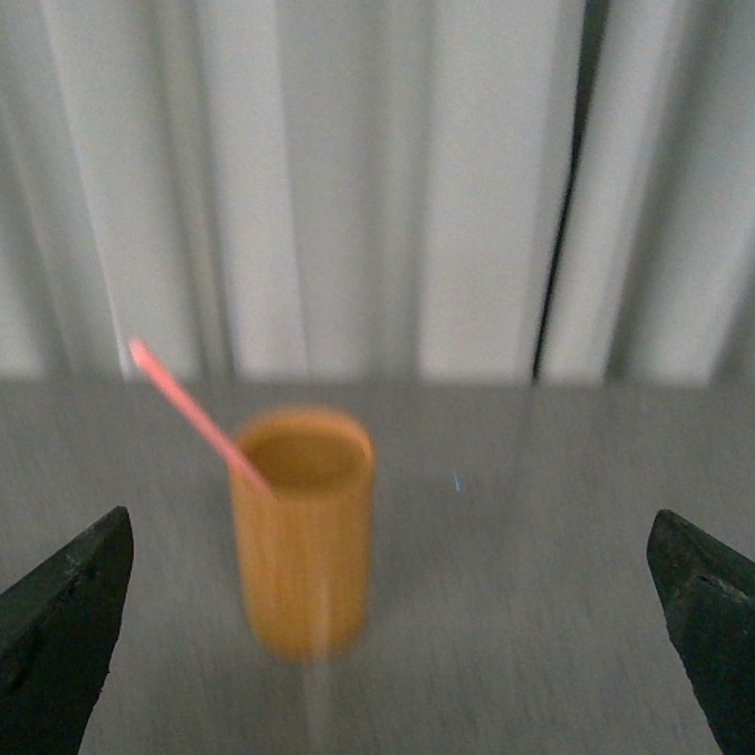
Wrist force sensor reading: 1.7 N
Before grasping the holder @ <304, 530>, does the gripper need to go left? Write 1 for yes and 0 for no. 1
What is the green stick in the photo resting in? The stick is pink, not green; it's in a cup.
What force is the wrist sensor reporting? The wrist sensor is reporting 1.7 N.
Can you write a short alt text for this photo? A pink stick leans in an orange-brown cup in front of pale curtains, with dark gripper fingers at the edges.
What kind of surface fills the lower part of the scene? It is a plain, flat grey surface.
